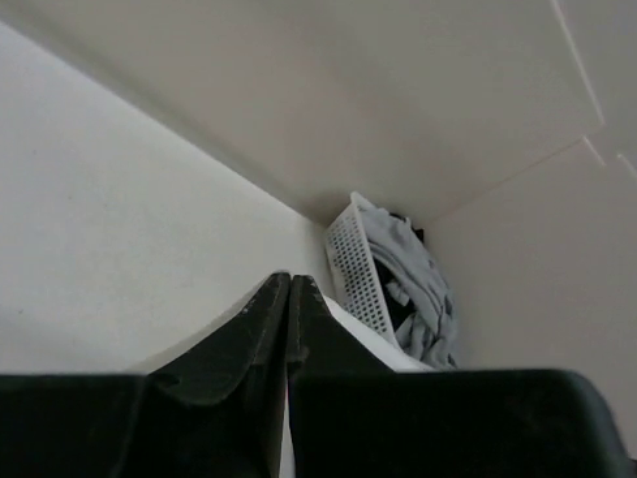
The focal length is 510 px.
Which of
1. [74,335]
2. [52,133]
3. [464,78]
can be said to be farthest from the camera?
[464,78]

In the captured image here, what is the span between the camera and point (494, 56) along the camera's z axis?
77.3 cm

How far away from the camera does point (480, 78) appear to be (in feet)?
2.64

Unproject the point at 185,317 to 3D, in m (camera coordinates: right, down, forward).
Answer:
(-0.157, 0.092, 0.597)

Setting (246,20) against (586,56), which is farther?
(586,56)

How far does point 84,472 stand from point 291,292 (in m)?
0.10

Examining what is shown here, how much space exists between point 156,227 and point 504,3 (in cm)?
56.2

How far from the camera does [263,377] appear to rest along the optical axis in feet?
0.26

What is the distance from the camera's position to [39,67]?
1.946 ft

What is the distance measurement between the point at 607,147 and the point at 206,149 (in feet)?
2.53

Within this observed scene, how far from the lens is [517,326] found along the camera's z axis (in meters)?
0.93

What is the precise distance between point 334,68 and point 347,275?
1.190 feet

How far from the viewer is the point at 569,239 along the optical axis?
0.92 metres

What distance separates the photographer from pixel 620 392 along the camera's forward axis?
2.601 ft

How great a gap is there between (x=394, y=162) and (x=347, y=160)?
89 millimetres

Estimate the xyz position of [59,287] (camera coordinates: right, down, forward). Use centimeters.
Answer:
(-24.8, 4.6, 47.8)

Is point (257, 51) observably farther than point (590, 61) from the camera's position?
No

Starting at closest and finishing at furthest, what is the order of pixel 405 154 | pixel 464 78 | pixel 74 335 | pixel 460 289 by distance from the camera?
pixel 74 335 < pixel 464 78 < pixel 405 154 < pixel 460 289

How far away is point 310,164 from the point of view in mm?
906

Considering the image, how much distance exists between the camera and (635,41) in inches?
31.44

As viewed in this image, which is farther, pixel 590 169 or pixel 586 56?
pixel 590 169

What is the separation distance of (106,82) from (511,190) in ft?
2.51

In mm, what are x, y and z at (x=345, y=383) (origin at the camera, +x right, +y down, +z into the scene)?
(2, 9, 33)
